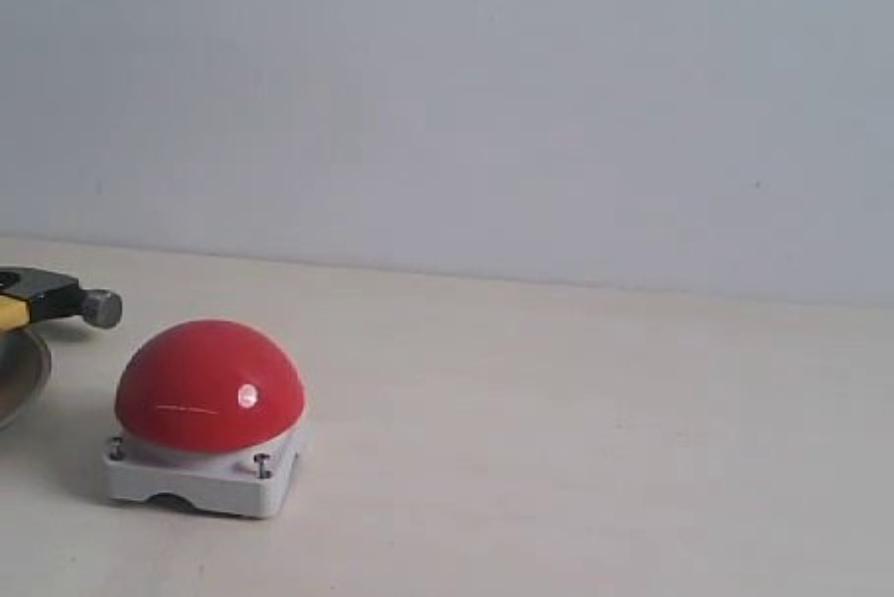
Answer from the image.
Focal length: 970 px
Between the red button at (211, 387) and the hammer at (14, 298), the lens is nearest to the red button.
